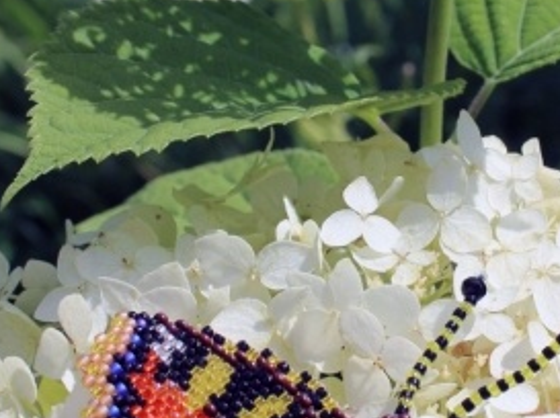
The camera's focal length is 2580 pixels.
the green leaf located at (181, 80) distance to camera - 43.9 centimetres.
